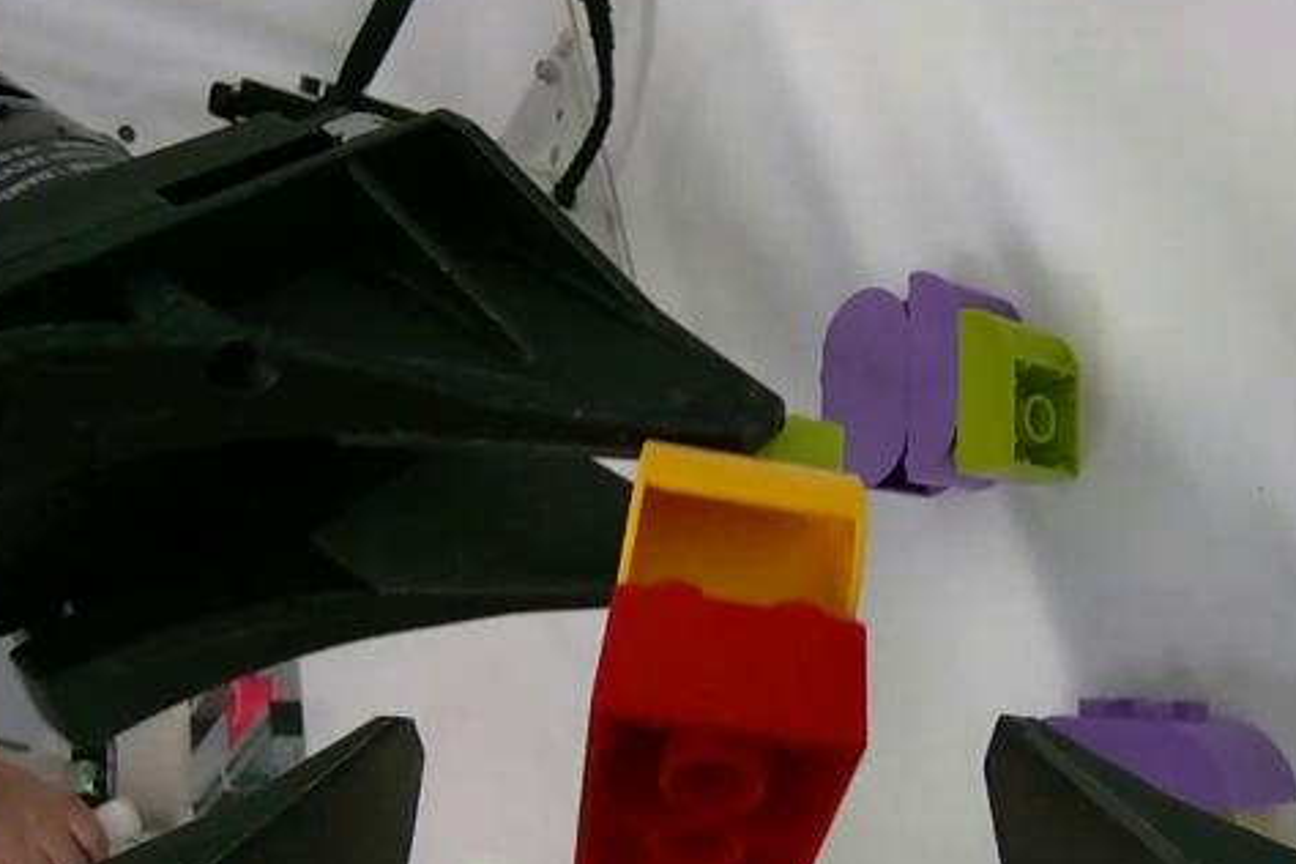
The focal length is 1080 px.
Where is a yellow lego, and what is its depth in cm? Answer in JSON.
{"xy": [747, 531], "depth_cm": 14.7}
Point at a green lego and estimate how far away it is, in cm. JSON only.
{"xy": [1015, 370], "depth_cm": 29.6}
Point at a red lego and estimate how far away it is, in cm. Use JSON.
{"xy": [731, 704], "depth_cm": 12.3}
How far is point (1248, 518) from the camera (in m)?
0.268
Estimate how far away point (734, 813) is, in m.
0.132
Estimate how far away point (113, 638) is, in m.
0.177
